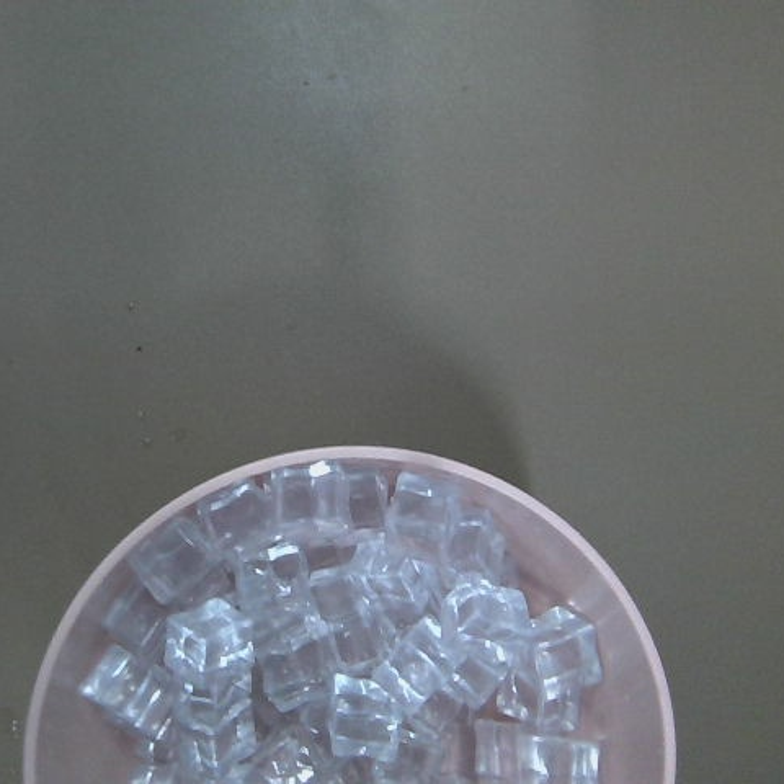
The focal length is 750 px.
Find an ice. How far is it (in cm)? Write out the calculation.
Position in the image: (361, 717)
Opposite edges: (330, 714), (399, 721)
Size in pixels = sqrt((399 - 330)**2 + (721 - 714)**2) = 69 px
Physical size ~ 2.6 cm
Depth = focal length * physical size / size in pixels = 750 * 2.6 / 69 = 28.3 cm
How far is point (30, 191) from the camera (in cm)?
31.5
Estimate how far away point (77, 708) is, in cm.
25.3
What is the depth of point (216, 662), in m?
0.268
